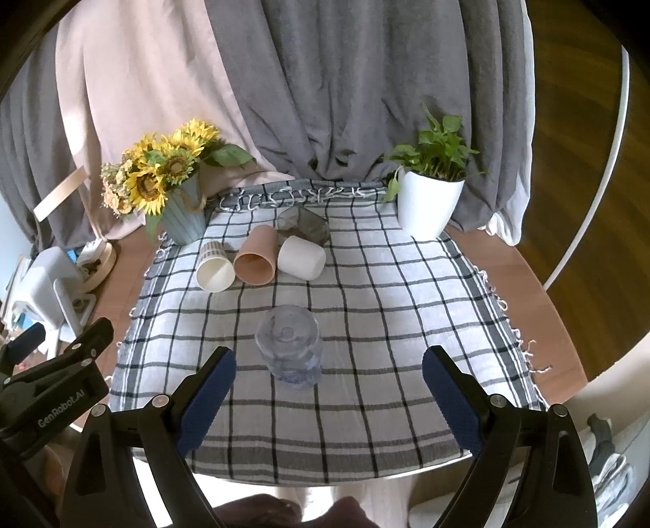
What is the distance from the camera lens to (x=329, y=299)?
1.383 feet

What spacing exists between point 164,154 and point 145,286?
11.13 inches

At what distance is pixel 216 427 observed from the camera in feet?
0.898

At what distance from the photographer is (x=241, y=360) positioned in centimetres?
34.6

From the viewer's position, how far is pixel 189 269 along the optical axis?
47.8cm

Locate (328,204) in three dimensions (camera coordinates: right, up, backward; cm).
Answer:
(0.0, 18.5, -61.3)

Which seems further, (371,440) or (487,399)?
(371,440)

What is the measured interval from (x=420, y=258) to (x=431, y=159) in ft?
0.689

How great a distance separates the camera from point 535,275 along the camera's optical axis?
45.6 cm

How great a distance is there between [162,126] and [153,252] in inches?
12.71

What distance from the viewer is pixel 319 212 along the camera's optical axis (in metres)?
0.594

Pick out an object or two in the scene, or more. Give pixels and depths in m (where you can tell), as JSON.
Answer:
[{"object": "white cup", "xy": [301, 257], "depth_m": 0.417}, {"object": "clear plastic cup", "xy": [290, 346]}, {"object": "white potted plant", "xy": [429, 201], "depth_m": 0.444}, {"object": "pink cup", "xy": [255, 260]}, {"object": "striped paper cup", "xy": [215, 266], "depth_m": 0.409}, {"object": "dark glass cup", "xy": [304, 226]}]

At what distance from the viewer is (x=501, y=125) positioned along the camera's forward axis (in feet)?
1.118

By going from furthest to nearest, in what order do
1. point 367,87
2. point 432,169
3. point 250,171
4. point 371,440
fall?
point 250,171 → point 432,169 → point 367,87 → point 371,440

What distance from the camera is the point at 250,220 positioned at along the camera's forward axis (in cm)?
58.7

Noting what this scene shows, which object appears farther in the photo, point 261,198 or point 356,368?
point 261,198

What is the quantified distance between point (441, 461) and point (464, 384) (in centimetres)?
27.4

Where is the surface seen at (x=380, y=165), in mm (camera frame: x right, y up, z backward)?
(136, 294, -595)
